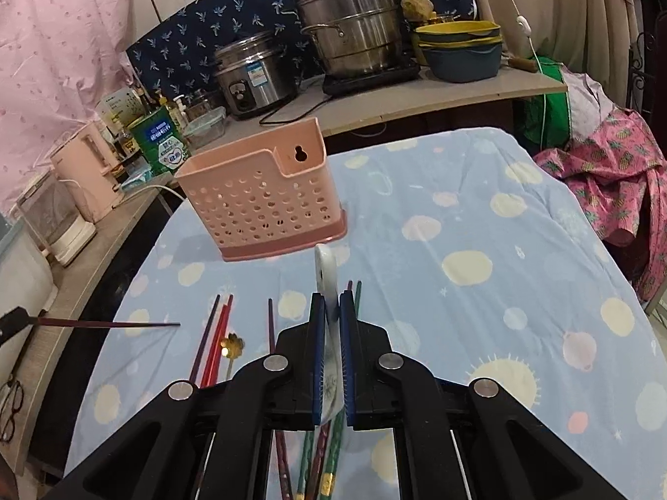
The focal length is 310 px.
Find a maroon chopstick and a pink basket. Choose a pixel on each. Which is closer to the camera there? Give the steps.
Maroon chopstick: at (285, 479), depth ≈ 18.3 cm
Pink basket: at (262, 192), depth ≈ 35.1 cm
Depths: 18.3 < 35.1
Answer: maroon chopstick
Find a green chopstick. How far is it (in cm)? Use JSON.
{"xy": [331, 464], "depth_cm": 18.7}
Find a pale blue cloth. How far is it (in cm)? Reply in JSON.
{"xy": [534, 308], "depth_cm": 23.5}
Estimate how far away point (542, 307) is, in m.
0.231
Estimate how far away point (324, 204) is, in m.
0.371
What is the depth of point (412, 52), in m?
0.895
